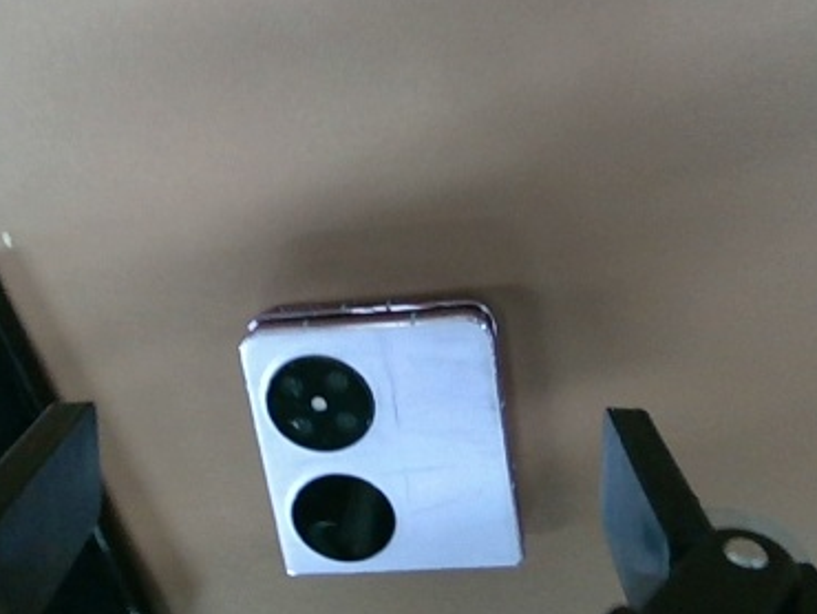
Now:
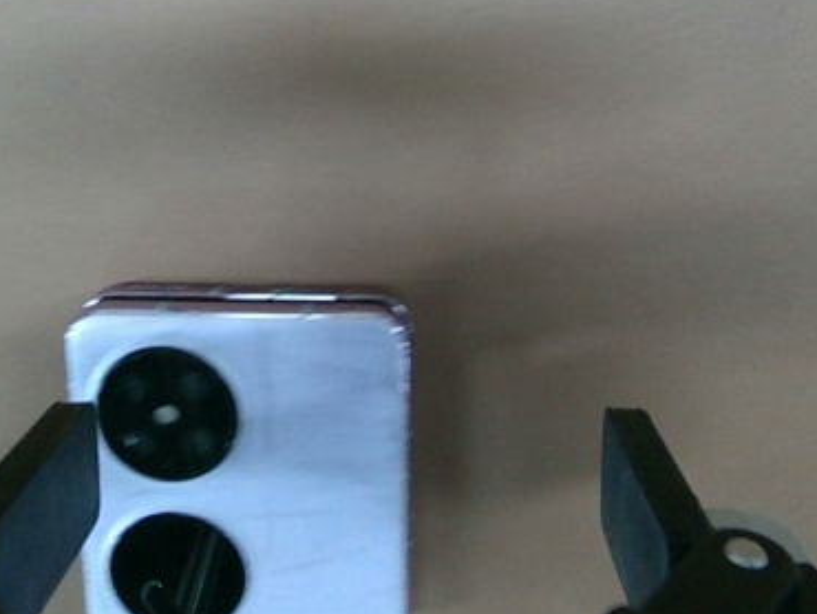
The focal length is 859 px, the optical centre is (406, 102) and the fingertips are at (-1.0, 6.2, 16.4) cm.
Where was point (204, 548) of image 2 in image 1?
[359, 497]
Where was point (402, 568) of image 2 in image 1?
[511, 504]
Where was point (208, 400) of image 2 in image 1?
[349, 391]
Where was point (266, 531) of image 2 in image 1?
[404, 482]
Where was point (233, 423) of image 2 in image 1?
[371, 405]
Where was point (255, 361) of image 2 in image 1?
[380, 359]
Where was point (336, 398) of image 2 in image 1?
[445, 382]
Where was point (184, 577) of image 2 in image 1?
[345, 519]
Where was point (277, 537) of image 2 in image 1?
[412, 487]
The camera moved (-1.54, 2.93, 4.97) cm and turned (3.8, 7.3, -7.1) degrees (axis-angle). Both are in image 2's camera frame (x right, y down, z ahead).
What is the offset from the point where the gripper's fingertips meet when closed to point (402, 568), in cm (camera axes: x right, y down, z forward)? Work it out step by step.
In image 1: (511, 504)
Lens distortion: small
Corrected for the turn = (511, 504) rotated by (-3.8, -7.3, 7.1) degrees = (347, 577)
Parallax in x = 347 - 402 = -55 px
Pixels from centre = 347 - 406 = -59 px
Depth = (focal length * move right - pixels from centre * move ahead) / parallax = (859 * (-1.54) - (-59) * 4.97) / (-55) = (-1322.86 - (-293.23)) / (-55) = -1029.63 / (-55) = 18.7 cm
Right of the camera ~ -0.1 cm
Down from the camera ~ 10.3 cm
Offset = (right, down, depth) - fingertips = (-0.1, 10.3, 18.7) - (-1.0, 6.2, 16.4) = (0.9, 4.1, 2.3) cm
Between the fingers? no
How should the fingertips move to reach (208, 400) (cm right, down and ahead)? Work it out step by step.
In image 1: (349, 391)
Lens distortion: small
Corrected for the turn = (349, 391) rotated by (-3.8, -7.3, 7.1) degrees = (194, 446)
Parallax in y = 446 - 400 = 46 px
Pixels from centre = 446 - 102 = 344 px
Depth = (focal length * move down - pixels from centre * move ahead) / parallax = (859 * 2.93 - 344 * 4.97) / 46 = (2516.87 - 1709.68) / 46 = 807.19 / 46 = 17.5 cm
Right of the camera = (x - centre x) * depth / focal length = (208 - 406) * 17.5 / 859 = -4.0 cm
Down from the camera = (y - centre y) * depth / focal length = (400 - 102) * 17.5 / 859 = 6.1 cm
Offset = (right, down, depth) - fingertips = (-4.0, 6.1, 17.5) - (-1.0, 6.2, 16.4) = (-3.0, -0.1, 1.1) cm
Between the fingers? maybe
